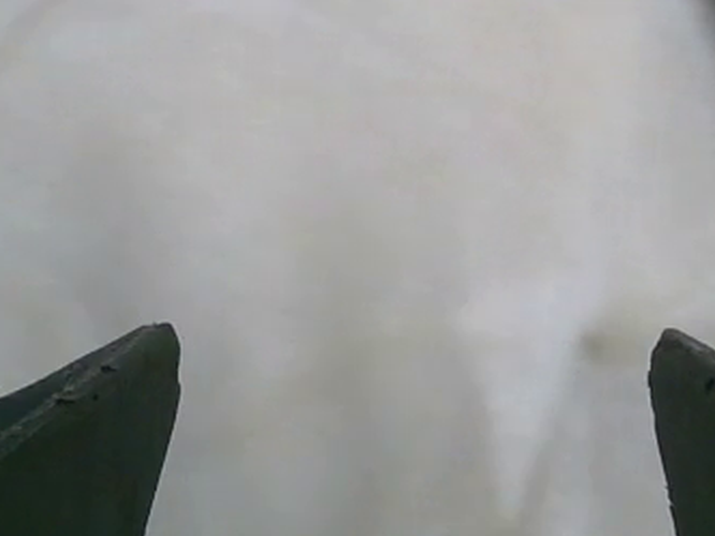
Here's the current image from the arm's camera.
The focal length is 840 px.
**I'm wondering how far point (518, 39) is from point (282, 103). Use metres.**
The distance is about 0.07 m.

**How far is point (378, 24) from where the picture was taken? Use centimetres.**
About 22 cm.

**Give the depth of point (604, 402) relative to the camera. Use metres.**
Looks like 0.25 m.

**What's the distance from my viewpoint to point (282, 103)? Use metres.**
Maybe 0.21 m.

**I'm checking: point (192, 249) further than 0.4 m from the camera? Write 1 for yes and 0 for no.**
0

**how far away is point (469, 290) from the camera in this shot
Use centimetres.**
22 cm or so.

